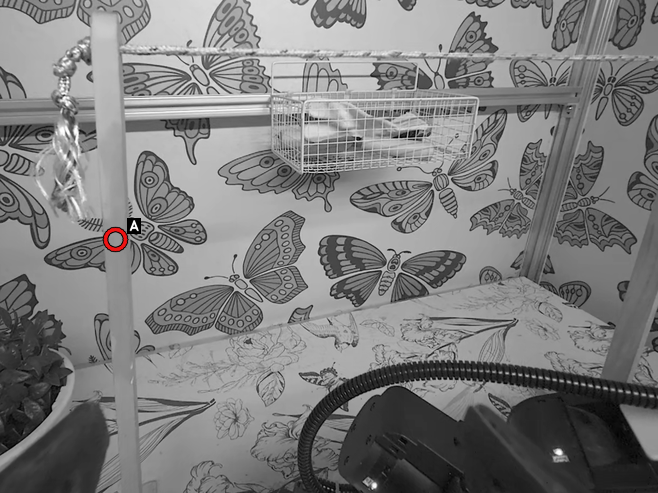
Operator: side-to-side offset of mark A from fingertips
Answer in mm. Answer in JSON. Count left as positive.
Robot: {"left_mm": 91}
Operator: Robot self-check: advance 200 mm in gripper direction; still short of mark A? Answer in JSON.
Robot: {"estimate": false}
